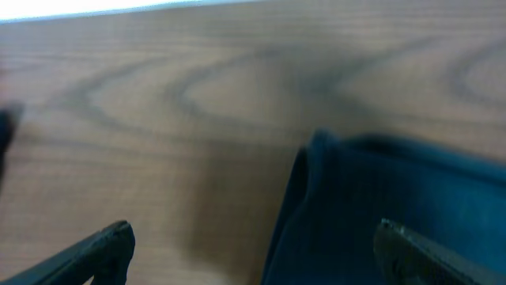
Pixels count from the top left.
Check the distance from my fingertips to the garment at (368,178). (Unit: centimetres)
about 9.8 cm

